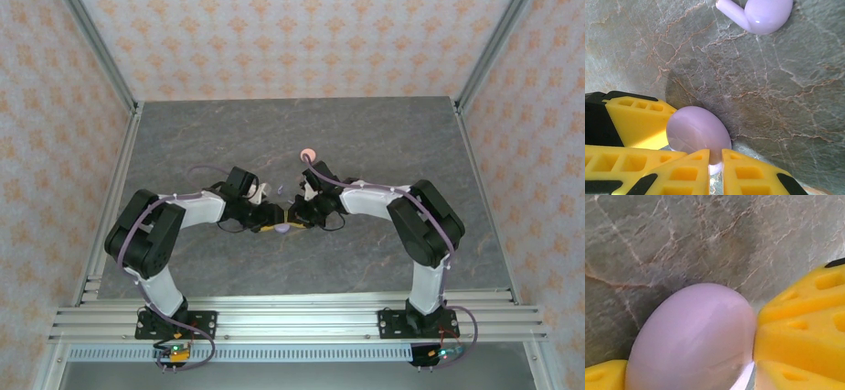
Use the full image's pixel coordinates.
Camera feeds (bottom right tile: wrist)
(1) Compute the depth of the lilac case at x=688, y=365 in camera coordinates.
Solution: 8.0 centimetres
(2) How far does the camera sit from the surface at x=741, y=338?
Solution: 9.6 centimetres
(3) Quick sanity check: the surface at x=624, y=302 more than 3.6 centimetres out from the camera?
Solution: yes
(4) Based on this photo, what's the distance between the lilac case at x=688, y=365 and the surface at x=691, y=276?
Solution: 3.1 centimetres
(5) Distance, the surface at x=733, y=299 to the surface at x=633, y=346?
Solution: 3.1 centimetres
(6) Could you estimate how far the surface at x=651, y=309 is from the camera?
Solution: 9.4 centimetres
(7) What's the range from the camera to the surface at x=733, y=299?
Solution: 9.5 centimetres
